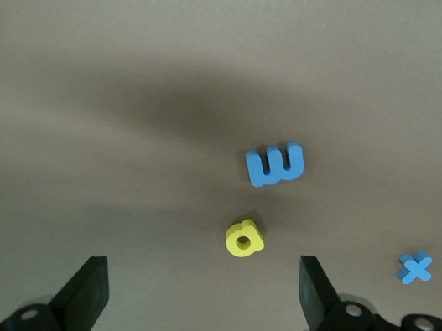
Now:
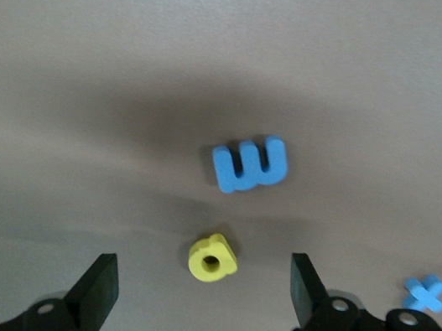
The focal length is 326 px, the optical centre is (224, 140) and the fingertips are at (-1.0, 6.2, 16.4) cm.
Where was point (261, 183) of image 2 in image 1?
[283, 179]
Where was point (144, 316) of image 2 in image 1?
[188, 284]
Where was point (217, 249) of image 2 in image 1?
[248, 231]
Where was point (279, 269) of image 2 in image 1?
[298, 246]
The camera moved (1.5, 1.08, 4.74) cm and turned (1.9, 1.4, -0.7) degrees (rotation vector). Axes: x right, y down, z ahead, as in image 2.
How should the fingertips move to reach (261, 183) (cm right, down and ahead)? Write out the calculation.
Match in image 1: (283, 179)
Lens distortion: small
With the camera's turn undone = (283, 179) rotated by (-1.9, -1.4, 0.7) degrees = (275, 191)
Shift in x = 275 - 261 = 14 px
Pixels from centre = 275 - 224 = 51 px
Depth = (focal length * move right - pixels from centre * move ahead) / shift = (326 * 1.5 - 51 * 4.74) / 14 = (489 - 241.74) / 14 = 247.26 / 14 = 17.7 cm
Right of the camera = (x - centre x) * depth / focal length = (261 - 224) * 17.7 / 326 = 2.0 cm
Down from the camera = (y - centre y) * depth / focal length = (183 - 140) * 17.7 / 326 = 2.3 cm
Offset = (right, down, depth) - fingertips = (2.0, 2.3, 17.7) - (-1.0, 6.2, 16.4) = (3.0, -3.9, 1.3) cm
Between the fingers? no
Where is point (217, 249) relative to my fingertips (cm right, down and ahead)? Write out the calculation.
Match in image 1: (248, 231)
Lens distortion: small
With the camera's turn undone = (248, 231) rotated by (-1.9, -1.4, 0.7) degrees = (239, 243)
Shift in x = 239 - 217 = 22 px
Pixels from centre = 239 - 224 = 15 px
Depth = (focal length * move right - pixels from centre * move ahead) / shift = (326 * 1.5 - 15 * 4.74) / 22 = (489 - 71.1) / 22 = 417.9 / 22 = 19.0 cm
Right of the camera = (x - centre x) * depth / focal length = (217 - 224) * 19.0 / 326 = -0.4 cm
Down from the camera = (y - centre y) * depth / focal length = (249 - 140) * 19.0 / 326 = 6.4 cm
Offset = (right, down, depth) - fingertips = (-0.4, 6.4, 19.0) - (-1.0, 6.2, 16.4) = (0.6, 0.2, 2.6) cm
Between the fingers? no
